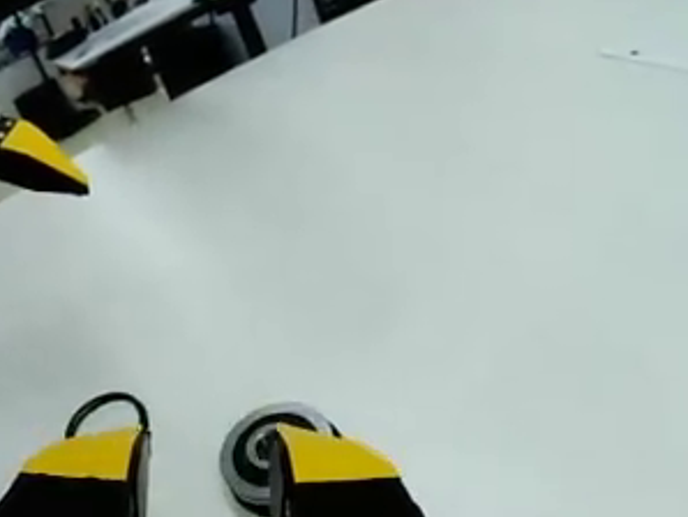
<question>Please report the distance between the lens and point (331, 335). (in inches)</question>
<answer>9.0in</answer>
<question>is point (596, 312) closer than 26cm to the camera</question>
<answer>yep</answer>
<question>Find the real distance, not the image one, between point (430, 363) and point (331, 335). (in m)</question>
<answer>0.050m</answer>
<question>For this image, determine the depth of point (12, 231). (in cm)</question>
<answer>39.0cm</answer>
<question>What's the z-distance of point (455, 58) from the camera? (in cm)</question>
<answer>45.8cm</answer>
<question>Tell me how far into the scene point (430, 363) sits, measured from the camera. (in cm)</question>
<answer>20.5cm</answer>
